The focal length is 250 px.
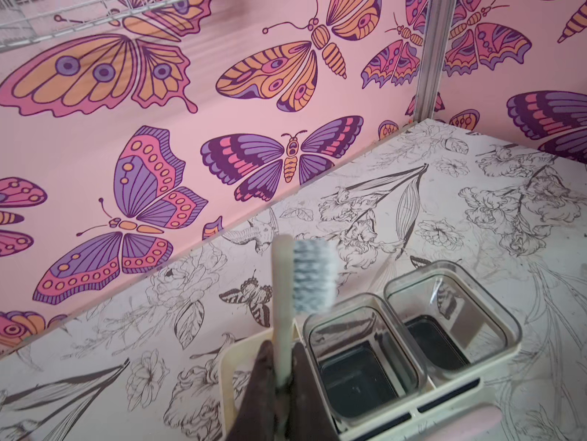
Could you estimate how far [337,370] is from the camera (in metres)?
0.27

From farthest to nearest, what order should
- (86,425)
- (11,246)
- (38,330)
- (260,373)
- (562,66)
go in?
(562,66) → (38,330) → (11,246) → (86,425) → (260,373)

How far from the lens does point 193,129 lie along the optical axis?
15.62 inches

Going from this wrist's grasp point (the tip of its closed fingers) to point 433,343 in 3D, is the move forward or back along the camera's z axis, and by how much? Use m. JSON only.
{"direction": "forward", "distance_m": 0.175}

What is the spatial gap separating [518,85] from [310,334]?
24.24 inches

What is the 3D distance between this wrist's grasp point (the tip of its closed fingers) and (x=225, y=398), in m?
0.13

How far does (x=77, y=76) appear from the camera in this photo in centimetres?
29.7

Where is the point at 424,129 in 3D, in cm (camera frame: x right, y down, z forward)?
(31.9, -20.9, 61.5)

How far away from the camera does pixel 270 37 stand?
396mm

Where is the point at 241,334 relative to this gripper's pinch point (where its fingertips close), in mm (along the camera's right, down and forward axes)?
(-68, 95, 239)

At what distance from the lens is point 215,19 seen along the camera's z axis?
1.139 feet

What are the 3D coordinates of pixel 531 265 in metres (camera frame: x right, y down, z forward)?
(0.311, 0.054, 0.337)

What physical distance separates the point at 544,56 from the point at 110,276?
0.86 meters

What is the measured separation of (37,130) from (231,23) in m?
0.29

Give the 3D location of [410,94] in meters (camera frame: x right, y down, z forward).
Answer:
(0.294, -0.298, 0.632)

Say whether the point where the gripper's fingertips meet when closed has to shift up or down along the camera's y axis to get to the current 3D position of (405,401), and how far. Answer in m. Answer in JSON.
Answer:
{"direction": "down", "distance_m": 0.070}

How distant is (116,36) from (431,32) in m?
0.61

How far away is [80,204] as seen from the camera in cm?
36.0

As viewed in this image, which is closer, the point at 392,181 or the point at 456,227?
the point at 456,227

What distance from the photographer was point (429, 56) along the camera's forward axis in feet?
1.92

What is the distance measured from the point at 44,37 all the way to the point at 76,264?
303mm

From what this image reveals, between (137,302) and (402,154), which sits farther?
(402,154)

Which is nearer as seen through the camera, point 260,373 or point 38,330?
point 260,373

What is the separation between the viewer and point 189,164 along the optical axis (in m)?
0.42

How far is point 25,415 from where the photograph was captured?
0.30 metres

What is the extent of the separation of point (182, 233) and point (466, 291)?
44.5 cm

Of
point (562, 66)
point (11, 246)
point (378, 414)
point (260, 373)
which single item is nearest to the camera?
point (260, 373)
